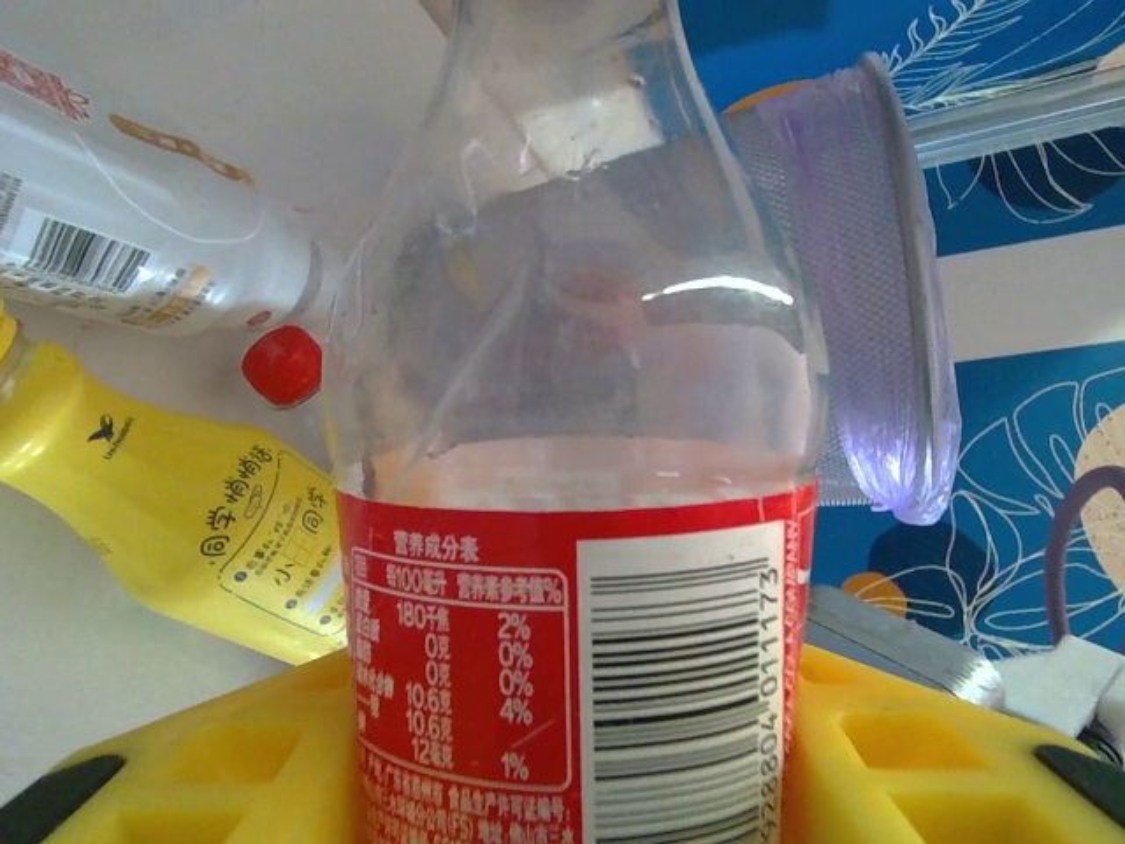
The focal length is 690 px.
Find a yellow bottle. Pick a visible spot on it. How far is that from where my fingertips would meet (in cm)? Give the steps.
Where the fingertips would meet: pixel (575, 678), depth ≈ 9.4 cm
Yellow bottle: pixel (213, 523), depth ≈ 20.4 cm
Ahead = object depth - fingertip depth = 20.4 - 9.4 = 11.0 cm
Right of the fingertips ≈ -10.6 cm
Down from the fingertips ≈ -0.5 cm
Distance = sqrt(ahead^2 + right^2 + down^2) = sqrt(11.0^2 + (-10.6)^2 + (-0.5)^2) = 15.3 cm
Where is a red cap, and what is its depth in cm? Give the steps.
Location: (283, 361)
Edge pixels: (259, 339), (314, 394)
Size in the image = sqrt((314 - 259)^2 + (394 - 339)^2) = 78 px
Actual size ≈ 2.9 cm
Depth = focal length * actual size / size in the image = 690 * 2.9 / 78 = 25.7 cm
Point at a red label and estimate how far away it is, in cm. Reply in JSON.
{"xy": [552, 660], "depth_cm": 5.5}
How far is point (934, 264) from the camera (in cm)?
29.0
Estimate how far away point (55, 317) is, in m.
0.224
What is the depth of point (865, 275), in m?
0.298
